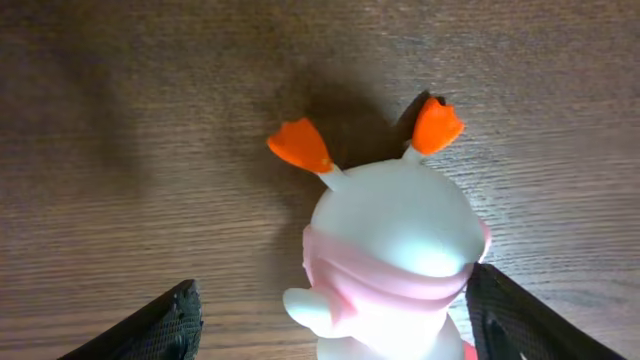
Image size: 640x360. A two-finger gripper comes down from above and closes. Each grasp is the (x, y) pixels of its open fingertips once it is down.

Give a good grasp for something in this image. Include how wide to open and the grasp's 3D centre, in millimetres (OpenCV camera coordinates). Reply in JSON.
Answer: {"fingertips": [[366, 165], [485, 96]], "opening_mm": 48, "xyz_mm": [39, -17, 116]}

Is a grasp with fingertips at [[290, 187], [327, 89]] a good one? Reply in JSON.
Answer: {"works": true}

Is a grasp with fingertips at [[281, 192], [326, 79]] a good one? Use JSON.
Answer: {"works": true}

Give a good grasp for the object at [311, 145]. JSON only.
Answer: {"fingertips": [[281, 181], [323, 91]]}

